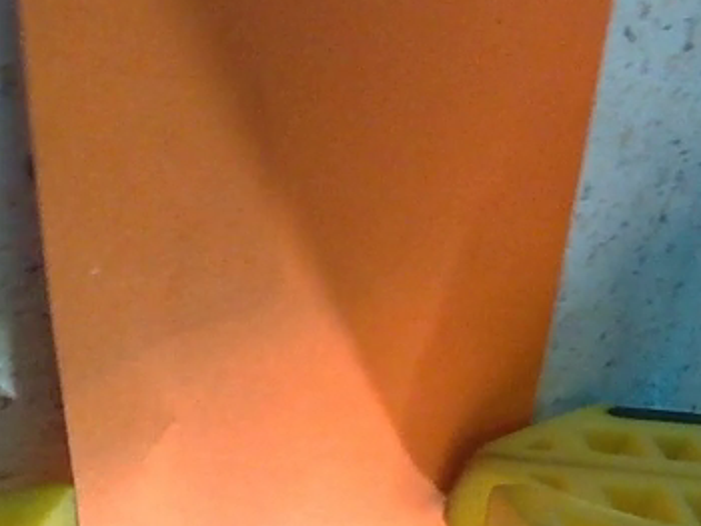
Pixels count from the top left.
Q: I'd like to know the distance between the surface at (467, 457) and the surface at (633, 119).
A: Roughly 0.071 meters.
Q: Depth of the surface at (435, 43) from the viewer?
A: Looks like 0.111 meters.
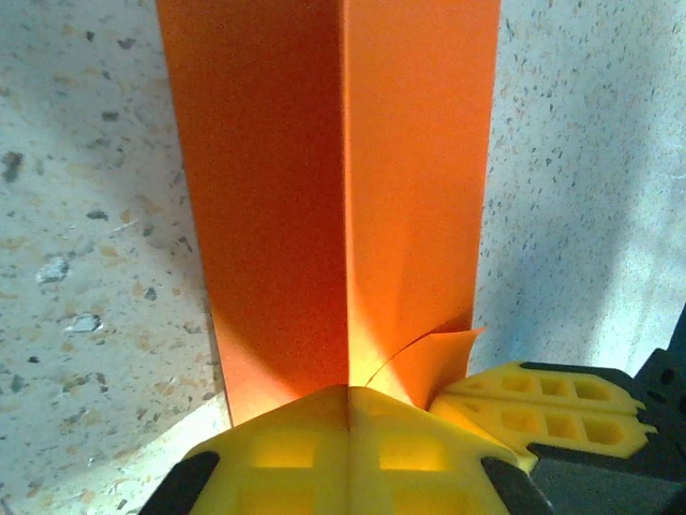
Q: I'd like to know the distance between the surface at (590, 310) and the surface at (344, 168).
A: Roughly 0.233 meters.
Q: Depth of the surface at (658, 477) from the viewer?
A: Looks like 0.107 meters.
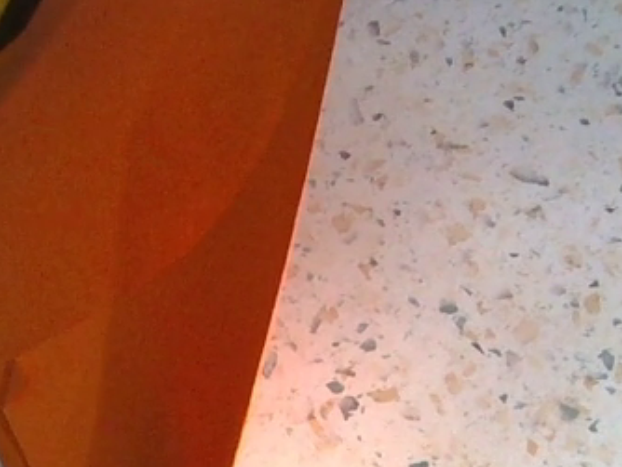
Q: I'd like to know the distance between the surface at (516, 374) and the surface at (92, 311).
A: Roughly 0.066 meters.
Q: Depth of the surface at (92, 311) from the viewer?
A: Looks like 0.103 meters.
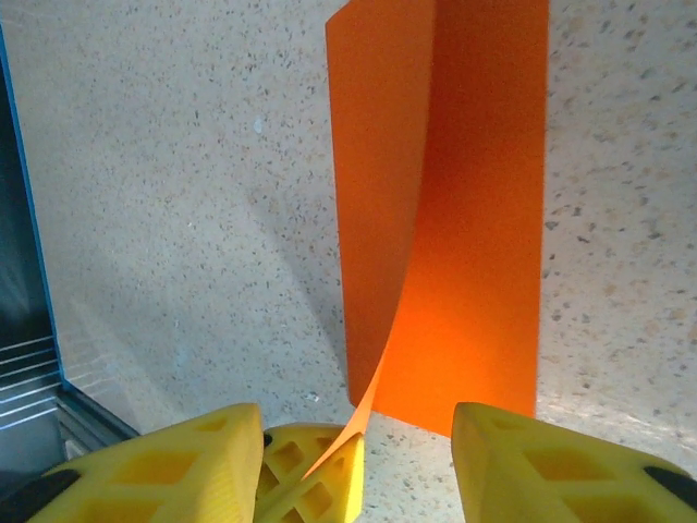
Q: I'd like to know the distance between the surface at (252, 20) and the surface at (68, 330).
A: Roughly 0.486 meters.
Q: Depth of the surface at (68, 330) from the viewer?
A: Looks like 0.541 meters.
